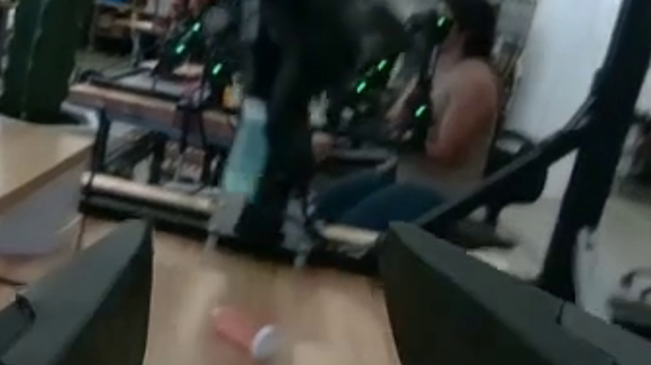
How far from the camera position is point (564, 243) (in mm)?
785

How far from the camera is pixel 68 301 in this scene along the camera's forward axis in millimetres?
70

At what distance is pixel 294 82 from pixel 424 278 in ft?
1.948

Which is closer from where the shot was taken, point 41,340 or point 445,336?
point 41,340

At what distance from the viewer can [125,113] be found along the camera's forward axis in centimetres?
169.9

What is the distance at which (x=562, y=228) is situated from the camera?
2.576 ft

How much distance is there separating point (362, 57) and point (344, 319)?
0.910ft

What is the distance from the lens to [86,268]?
8.0cm

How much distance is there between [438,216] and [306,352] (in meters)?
0.277

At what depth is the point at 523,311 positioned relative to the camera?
79 millimetres

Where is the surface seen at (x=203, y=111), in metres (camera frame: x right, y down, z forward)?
(-0.350, -0.202, 1.759)

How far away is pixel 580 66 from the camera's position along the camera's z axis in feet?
14.691

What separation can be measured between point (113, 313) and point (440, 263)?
45mm

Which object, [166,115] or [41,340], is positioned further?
[166,115]

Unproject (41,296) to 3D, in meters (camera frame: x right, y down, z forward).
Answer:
(-0.033, 0.014, 0.071)

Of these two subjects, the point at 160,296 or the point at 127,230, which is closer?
the point at 127,230

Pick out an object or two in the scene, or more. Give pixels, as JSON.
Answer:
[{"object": "person", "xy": [467, 107]}]

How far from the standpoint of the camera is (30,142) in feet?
1.478
